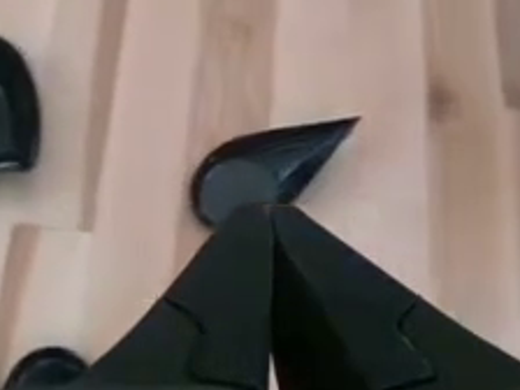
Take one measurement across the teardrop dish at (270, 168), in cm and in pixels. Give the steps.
Physical span ≈ 8.4 cm
Edges: (191, 194), (343, 142)
Span in the image = √((343 - 191)² + (194 - 142)²) = 161 px
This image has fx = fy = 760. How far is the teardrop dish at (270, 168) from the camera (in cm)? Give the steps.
Distance from the camera = focal length × physical span / span in the image = 760 × 8.4 / 161 = 39.7 cm
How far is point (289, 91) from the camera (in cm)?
43.6
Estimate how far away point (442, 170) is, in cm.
41.3
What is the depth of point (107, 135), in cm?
42.6
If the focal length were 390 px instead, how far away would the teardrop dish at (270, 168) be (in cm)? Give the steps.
Distance from the camera = focal length × physical span / span in the image = 390 × 8.4 / 161 = 20.3 cm
